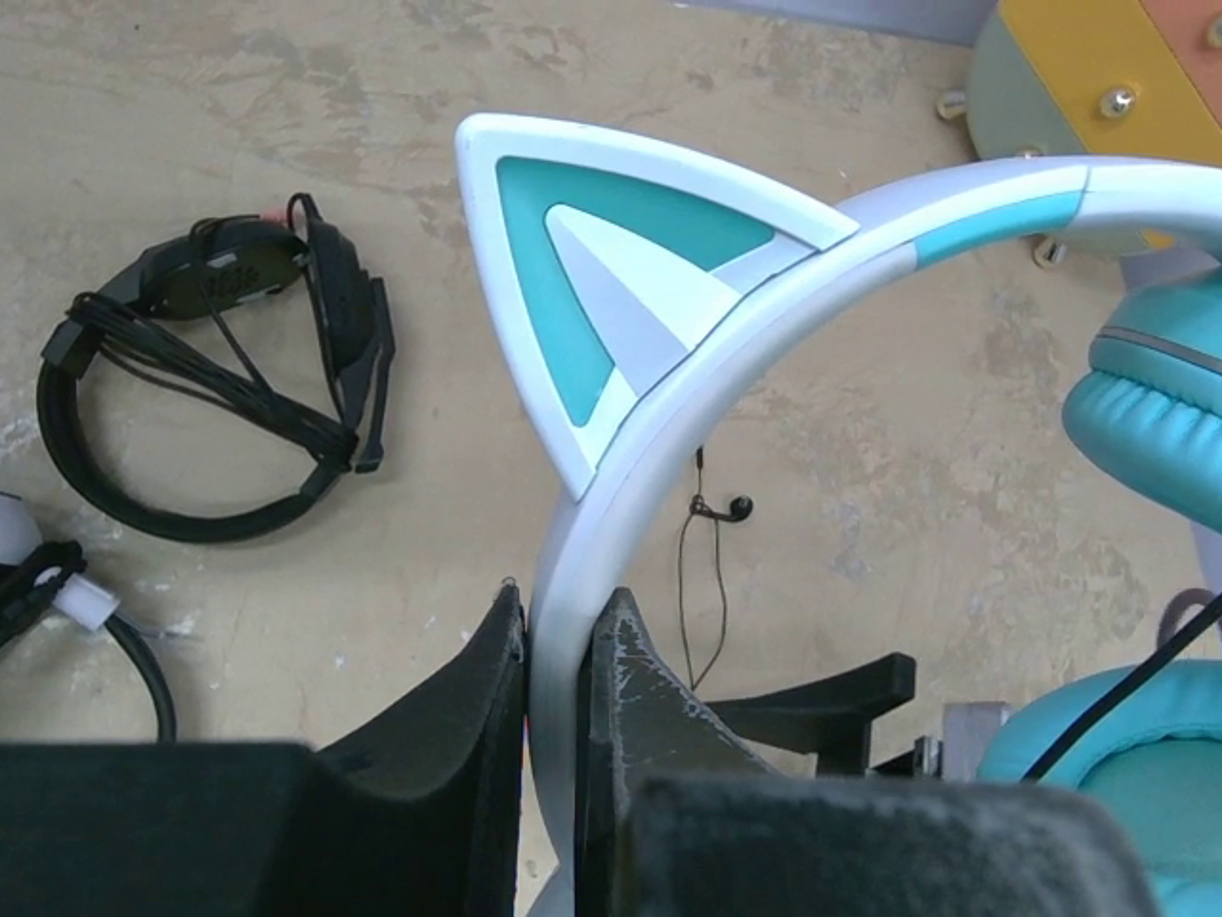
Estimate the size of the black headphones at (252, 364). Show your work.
Physical size ≈ 19.0 cm
Opposite edges: (68, 482), (382, 282)
Size in pixels = √((382 − 68)² + (482 − 282)²) = 372 px
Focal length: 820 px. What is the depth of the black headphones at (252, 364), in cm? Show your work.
Depth = focal length × physical size / size in pixels = 820 × 19.0 / 372 = 41.9 cm
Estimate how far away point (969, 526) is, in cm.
62.4
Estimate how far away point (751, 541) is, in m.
0.560
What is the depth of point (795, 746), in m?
0.422
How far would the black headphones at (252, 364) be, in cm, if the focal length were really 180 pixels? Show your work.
Depth = focal length × physical size / size in pixels = 180 × 19.0 / 372 = 9.2 cm
